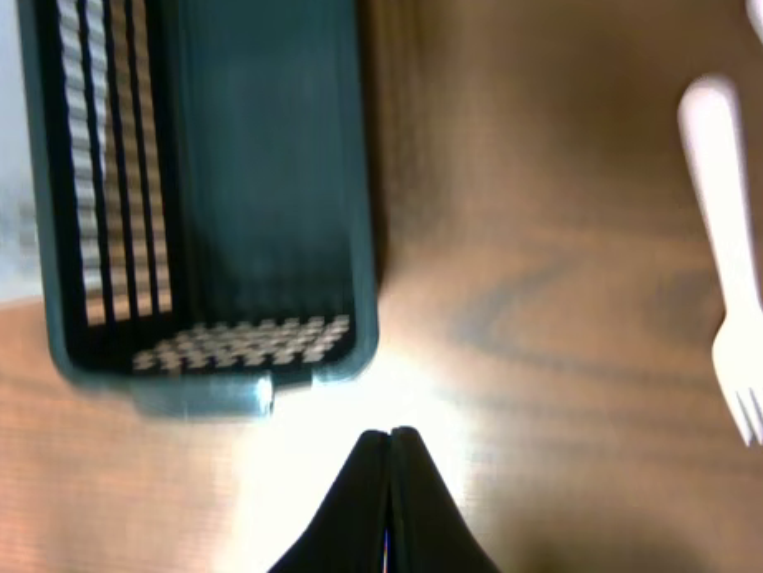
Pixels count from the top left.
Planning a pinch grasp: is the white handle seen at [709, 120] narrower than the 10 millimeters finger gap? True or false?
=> False.
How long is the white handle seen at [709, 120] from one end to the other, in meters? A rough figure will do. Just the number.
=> 0.11
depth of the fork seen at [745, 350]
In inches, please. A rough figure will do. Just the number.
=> 10
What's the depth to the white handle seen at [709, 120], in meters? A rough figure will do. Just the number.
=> 0.24
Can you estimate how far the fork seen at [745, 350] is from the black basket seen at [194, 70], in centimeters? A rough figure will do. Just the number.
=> 30
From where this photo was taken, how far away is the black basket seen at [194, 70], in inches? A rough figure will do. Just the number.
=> 11
